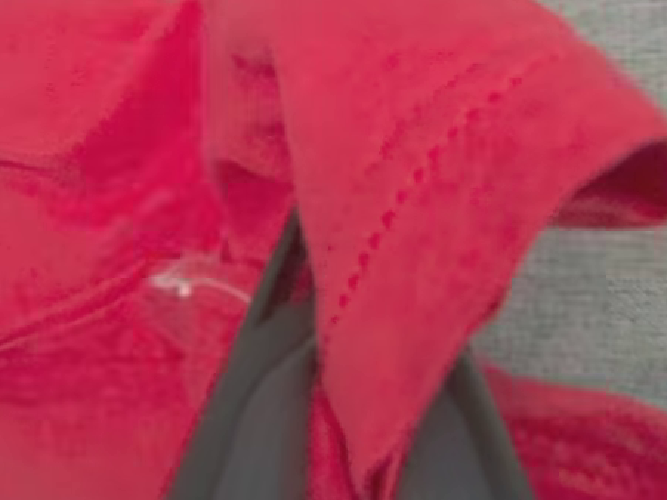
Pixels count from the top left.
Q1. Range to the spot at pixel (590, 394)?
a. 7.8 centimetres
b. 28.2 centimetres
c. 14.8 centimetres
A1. c

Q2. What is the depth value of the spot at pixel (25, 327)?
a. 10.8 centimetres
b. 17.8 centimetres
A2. b

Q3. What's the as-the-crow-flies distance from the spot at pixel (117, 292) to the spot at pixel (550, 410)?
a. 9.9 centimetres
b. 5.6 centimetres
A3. a

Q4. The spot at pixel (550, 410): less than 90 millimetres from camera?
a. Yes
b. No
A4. b

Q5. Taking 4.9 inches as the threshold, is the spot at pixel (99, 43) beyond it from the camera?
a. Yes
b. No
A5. a

